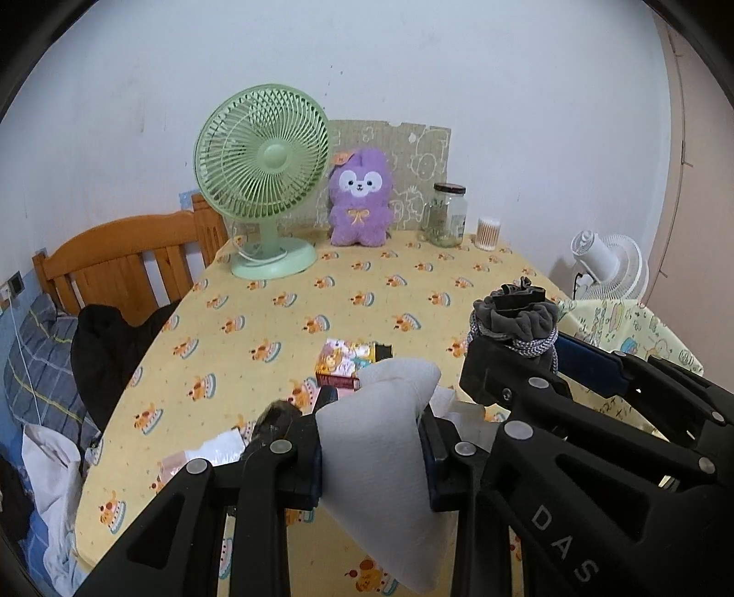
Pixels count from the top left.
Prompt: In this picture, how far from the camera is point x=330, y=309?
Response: 39.6 cm

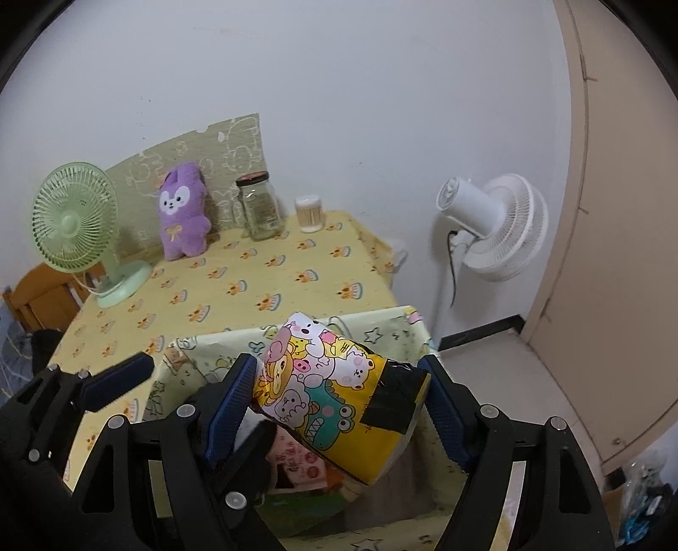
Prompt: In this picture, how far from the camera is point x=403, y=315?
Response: 18.6 cm

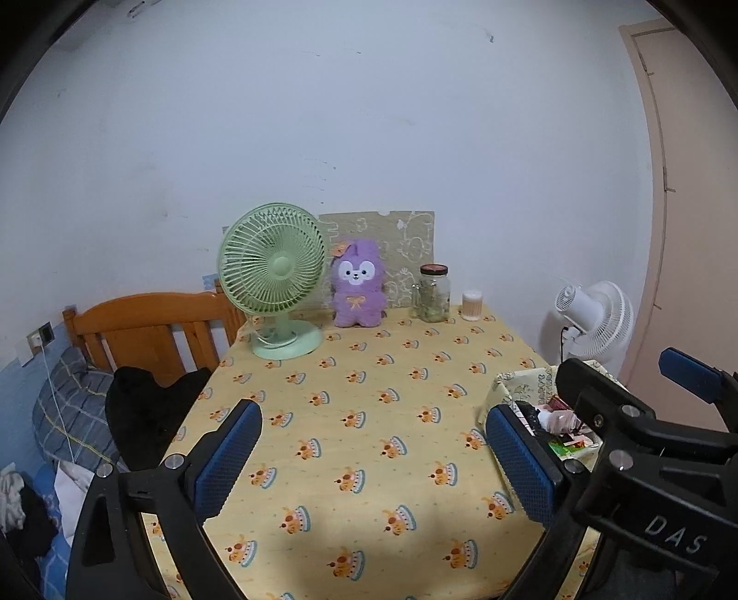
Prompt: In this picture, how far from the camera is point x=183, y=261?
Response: 70.9 cm

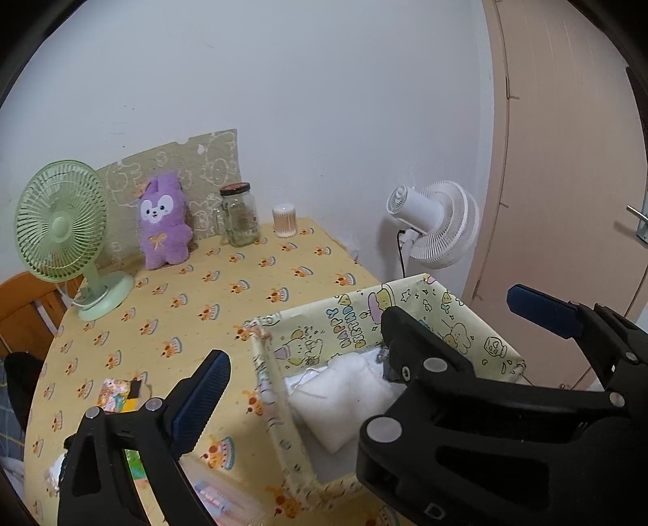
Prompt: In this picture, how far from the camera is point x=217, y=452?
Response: 18.9 cm

